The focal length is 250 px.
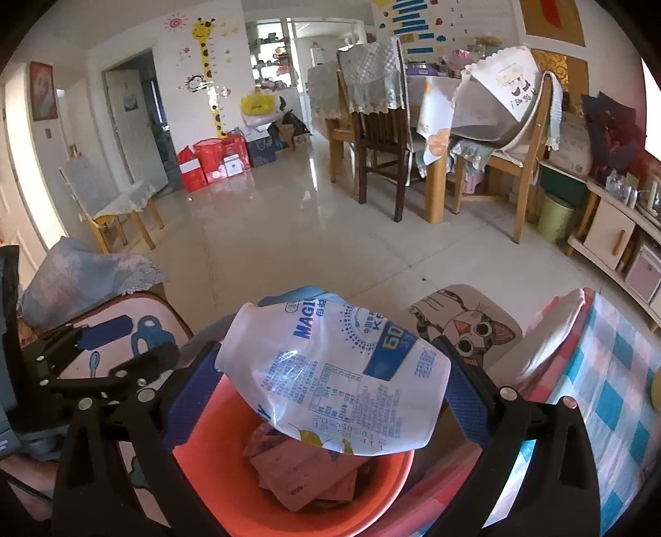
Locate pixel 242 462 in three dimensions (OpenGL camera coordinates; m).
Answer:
(-0.114, -0.261, -0.257)

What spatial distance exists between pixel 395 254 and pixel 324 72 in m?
1.158

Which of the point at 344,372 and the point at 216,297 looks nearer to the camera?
the point at 344,372

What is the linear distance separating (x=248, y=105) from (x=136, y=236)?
1.876 metres

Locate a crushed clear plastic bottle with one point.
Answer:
(331, 372)

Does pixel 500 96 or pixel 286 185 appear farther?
pixel 286 185

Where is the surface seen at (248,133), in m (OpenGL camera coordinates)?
(-0.904, 1.583, -2.520)

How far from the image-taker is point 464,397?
74 millimetres

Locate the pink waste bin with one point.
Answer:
(289,508)

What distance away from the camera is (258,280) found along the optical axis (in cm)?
110.8

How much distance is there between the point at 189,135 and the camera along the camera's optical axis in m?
2.279

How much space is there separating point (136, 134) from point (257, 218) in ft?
8.099

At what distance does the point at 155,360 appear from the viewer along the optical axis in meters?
0.121

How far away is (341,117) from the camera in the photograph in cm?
128.6

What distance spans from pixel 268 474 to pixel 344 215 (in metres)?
1.361

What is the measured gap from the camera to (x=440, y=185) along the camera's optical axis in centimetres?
113.8

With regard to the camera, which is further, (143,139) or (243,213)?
(143,139)

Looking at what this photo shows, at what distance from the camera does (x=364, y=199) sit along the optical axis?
151.9 centimetres

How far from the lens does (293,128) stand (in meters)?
2.885
